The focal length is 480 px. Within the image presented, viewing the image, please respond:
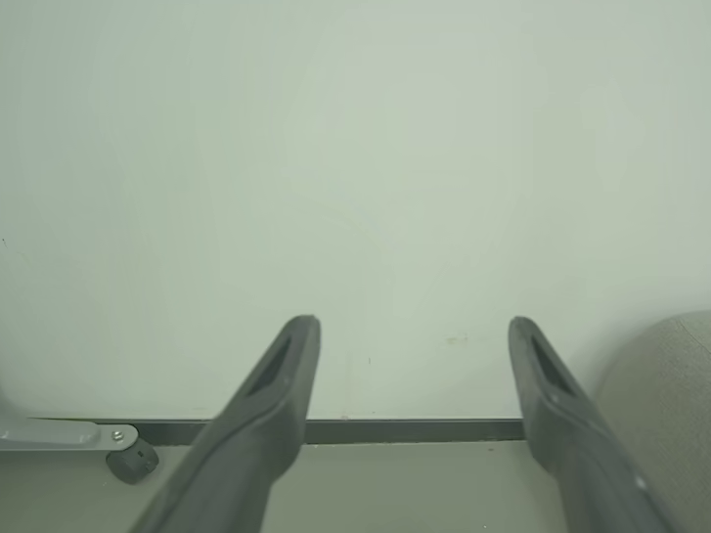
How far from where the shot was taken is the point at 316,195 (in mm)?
592

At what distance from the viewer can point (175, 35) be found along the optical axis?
0.512 meters

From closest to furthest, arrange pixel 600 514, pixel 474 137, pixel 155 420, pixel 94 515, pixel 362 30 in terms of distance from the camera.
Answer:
pixel 600 514 < pixel 362 30 < pixel 474 137 < pixel 94 515 < pixel 155 420

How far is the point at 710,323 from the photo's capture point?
1.943 ft

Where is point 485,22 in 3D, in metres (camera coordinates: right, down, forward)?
(0.143, -0.264, 0.518)

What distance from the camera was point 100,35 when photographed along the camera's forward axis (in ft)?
1.669

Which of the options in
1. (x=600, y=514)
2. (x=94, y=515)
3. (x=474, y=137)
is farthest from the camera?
(x=94, y=515)

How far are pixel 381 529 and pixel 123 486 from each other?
1.230 ft

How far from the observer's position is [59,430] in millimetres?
661

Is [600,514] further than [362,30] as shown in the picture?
No

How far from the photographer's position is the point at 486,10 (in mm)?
512

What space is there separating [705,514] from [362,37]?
0.670 metres

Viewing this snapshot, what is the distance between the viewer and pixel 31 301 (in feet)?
2.051

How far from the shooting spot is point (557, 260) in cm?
65.1

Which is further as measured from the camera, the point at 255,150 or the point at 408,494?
the point at 408,494

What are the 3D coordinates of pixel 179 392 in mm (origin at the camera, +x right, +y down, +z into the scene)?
(-256, 187, 707)

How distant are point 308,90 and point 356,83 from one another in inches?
2.08

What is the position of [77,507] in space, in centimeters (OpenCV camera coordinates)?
(-37.5, 32.5, 63.7)

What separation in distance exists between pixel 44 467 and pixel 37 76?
524 millimetres

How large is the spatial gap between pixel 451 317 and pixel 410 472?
0.271m

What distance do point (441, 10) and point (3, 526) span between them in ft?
2.682

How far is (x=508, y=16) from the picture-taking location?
1.689ft
